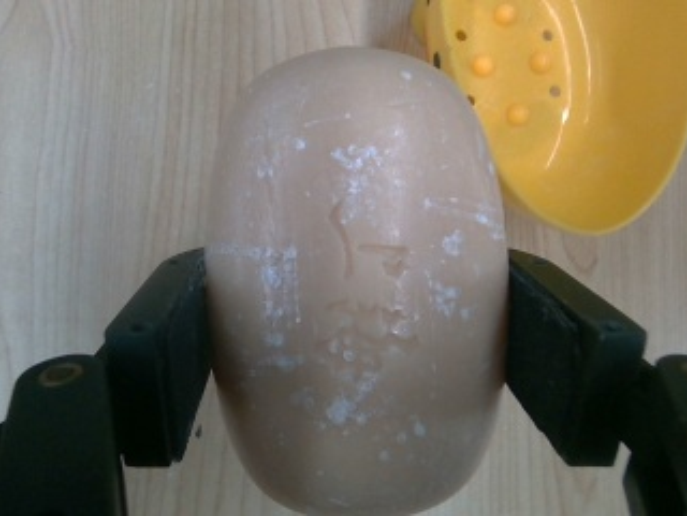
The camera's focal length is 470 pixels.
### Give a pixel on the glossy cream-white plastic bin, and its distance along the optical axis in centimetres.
no glossy cream-white plastic bin in this image

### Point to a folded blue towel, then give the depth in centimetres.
folded blue towel not visible

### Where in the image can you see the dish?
580,97

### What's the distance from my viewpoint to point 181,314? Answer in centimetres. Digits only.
7.3

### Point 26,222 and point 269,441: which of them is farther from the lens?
point 26,222

